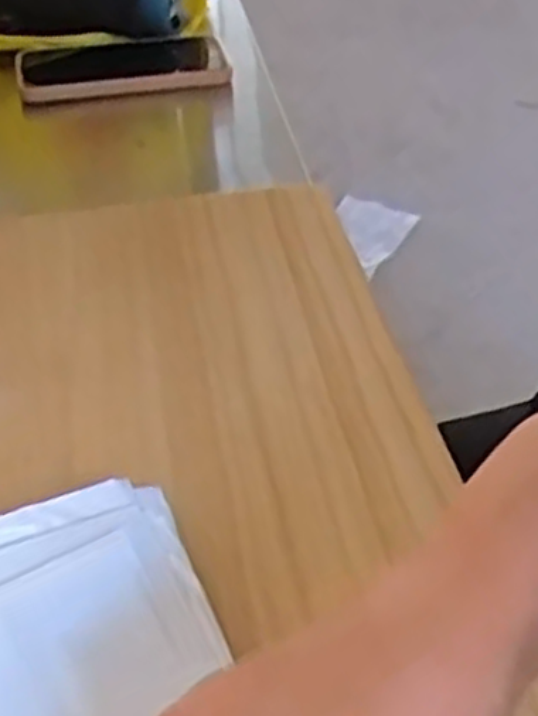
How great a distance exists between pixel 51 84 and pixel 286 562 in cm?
52.5

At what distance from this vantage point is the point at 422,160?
1646 mm

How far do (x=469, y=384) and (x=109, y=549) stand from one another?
0.91m

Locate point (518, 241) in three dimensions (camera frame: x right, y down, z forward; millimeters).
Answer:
(368, -173, 1439)

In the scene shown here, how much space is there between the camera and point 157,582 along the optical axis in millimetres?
325

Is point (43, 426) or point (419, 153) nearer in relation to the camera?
point (43, 426)

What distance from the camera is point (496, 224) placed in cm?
147.6

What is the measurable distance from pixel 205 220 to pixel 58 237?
78 millimetres

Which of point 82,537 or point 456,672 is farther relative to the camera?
point 82,537

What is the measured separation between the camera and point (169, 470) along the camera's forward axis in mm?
381

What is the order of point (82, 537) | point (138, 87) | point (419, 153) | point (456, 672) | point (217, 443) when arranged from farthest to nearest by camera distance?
point (419, 153) > point (138, 87) > point (217, 443) > point (82, 537) > point (456, 672)

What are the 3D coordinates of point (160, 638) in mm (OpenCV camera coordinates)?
(-33, 86, 308)

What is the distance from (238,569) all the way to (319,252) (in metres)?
0.21

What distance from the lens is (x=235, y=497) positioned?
14.59 inches

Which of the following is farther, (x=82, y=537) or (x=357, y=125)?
(x=357, y=125)

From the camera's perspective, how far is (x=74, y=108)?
0.75 meters

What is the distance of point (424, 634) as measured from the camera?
211 mm

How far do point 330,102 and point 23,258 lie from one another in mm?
1412

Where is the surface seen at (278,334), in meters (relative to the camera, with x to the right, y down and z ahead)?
(0.004, -0.011, 0.450)

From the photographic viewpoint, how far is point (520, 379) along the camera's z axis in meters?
1.17

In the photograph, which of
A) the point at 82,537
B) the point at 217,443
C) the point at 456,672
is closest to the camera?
the point at 456,672

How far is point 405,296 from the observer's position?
4.479 ft

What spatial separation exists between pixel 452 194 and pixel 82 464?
4.120 feet
